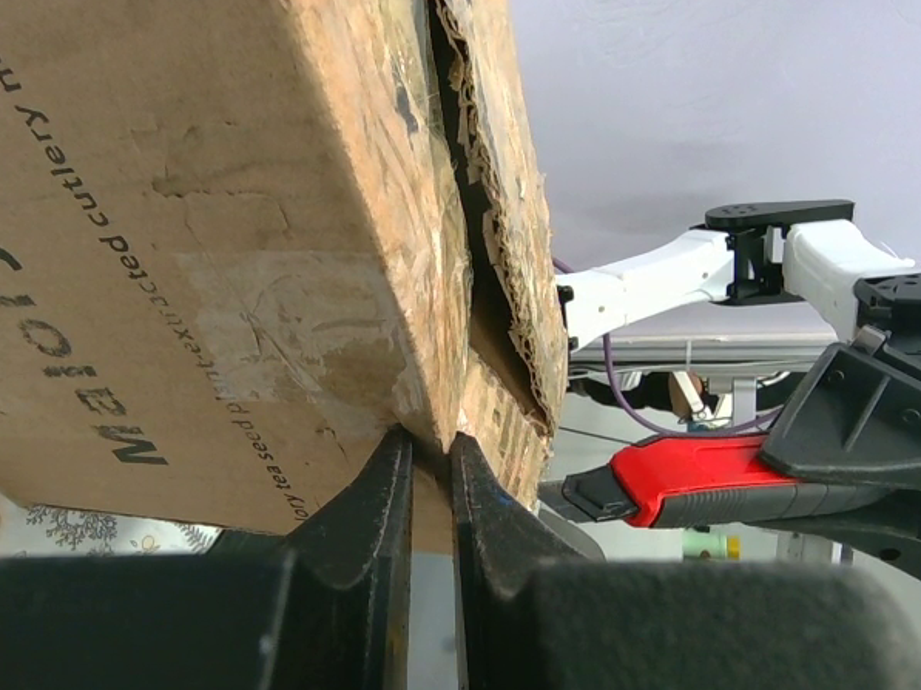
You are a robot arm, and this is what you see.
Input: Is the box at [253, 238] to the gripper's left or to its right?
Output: left
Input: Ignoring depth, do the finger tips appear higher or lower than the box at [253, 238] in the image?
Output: lower
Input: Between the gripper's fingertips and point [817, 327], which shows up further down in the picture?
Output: the gripper's fingertips
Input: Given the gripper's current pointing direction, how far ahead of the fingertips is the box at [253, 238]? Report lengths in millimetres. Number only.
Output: 8
